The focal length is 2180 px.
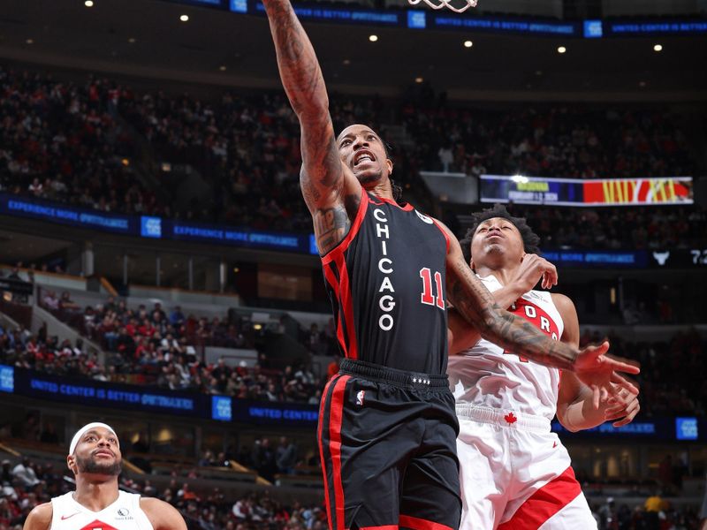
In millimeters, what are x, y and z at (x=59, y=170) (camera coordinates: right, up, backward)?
(-8064, 2607, -59937)

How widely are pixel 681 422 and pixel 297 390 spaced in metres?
10.5

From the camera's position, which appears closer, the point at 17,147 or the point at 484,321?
the point at 484,321

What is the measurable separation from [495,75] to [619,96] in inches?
186

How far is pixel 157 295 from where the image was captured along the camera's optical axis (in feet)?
201

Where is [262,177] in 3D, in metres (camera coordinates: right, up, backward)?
(-2.77, 2.69, -66.87)

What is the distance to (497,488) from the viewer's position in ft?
33.8

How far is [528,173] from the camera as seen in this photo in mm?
71562

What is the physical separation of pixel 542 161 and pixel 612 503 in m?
26.2

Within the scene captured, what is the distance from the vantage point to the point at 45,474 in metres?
40.7

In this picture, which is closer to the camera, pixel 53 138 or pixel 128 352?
pixel 128 352

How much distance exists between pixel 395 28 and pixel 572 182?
828 centimetres

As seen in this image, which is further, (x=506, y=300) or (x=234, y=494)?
(x=234, y=494)

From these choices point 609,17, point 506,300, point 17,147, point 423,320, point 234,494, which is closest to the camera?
point 423,320

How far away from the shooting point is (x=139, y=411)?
50.9 meters

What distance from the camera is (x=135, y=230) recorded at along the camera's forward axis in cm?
5947

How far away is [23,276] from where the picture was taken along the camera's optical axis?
2106 inches

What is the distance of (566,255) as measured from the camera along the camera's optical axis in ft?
218

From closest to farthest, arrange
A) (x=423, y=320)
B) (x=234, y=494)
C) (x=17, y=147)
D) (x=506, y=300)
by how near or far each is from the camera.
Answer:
(x=423, y=320)
(x=506, y=300)
(x=234, y=494)
(x=17, y=147)

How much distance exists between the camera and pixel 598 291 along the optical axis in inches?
2783

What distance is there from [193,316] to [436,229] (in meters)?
50.1

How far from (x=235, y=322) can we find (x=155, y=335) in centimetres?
635

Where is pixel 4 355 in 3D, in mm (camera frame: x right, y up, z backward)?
(-7577, -1969, -47469)
